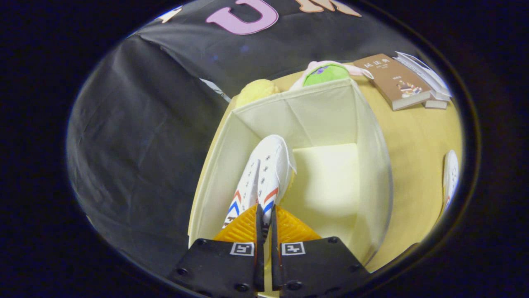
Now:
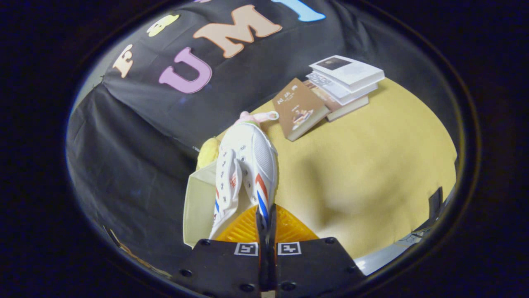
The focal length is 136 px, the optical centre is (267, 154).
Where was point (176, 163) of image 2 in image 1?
[196, 107]
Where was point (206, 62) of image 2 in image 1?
[274, 8]
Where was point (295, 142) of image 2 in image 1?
[396, 113]
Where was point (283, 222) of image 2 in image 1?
on the gripper
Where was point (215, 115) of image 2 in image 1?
[268, 60]
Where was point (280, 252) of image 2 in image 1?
on the gripper
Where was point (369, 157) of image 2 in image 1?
out of view
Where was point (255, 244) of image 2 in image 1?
on the gripper
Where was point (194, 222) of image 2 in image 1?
[218, 210]
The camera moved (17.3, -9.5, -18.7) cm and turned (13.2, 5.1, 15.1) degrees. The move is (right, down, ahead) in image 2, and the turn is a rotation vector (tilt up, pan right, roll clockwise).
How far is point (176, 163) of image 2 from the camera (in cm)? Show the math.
Match in image 1: (196, 107)
Lens distortion: too large to triangulate
Depth ~ 83.0 cm
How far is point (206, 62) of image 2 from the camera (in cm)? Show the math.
Match in image 1: (274, 8)
Lens distortion: too large to triangulate
Depth ~ 52.1 cm
